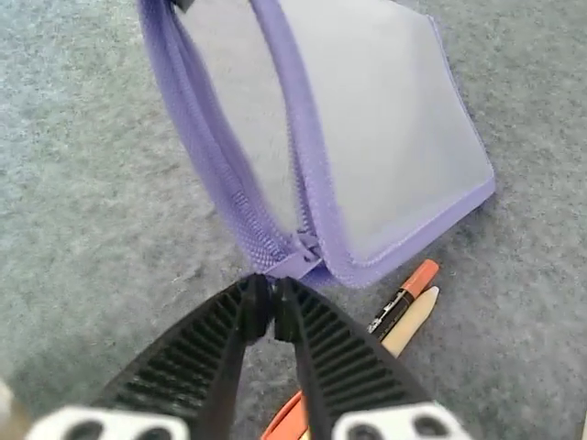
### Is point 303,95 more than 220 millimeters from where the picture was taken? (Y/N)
N

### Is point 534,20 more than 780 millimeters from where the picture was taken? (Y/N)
N

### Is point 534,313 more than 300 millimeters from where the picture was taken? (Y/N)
N

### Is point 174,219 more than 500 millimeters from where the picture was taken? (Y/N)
N

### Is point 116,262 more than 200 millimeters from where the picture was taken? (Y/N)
Y

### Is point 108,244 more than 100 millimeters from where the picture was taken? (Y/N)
Y

